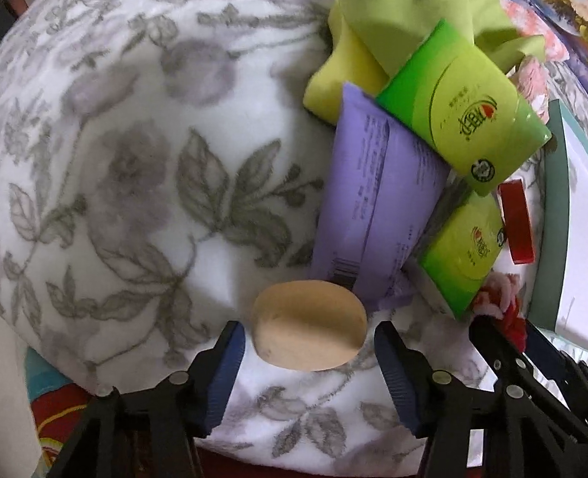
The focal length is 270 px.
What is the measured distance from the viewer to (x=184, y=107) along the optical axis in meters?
0.107

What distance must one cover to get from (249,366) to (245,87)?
4.95 inches

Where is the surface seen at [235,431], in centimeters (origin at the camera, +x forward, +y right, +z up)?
(9.7, -2.8, -8.8)

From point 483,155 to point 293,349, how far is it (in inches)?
3.57

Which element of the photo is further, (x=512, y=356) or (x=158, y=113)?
(x=158, y=113)

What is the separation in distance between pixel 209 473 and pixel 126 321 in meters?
0.086

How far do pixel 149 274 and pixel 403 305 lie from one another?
111mm

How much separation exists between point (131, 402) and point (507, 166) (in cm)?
14.2

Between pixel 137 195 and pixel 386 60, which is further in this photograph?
pixel 137 195

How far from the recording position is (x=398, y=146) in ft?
0.251

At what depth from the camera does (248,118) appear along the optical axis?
109 mm

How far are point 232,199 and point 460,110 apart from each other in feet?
0.295

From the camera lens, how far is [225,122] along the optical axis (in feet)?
0.355

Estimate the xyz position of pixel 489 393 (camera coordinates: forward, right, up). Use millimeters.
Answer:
(59, 64, -50)

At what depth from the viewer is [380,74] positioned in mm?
84

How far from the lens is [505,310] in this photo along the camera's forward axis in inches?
3.87

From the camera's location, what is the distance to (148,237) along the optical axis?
0.101 m

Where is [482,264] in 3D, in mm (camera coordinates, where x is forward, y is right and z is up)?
(89, 77, -9)

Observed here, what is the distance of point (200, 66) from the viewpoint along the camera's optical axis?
109 mm

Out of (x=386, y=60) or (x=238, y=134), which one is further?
(x=238, y=134)

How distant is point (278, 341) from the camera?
3.33 inches
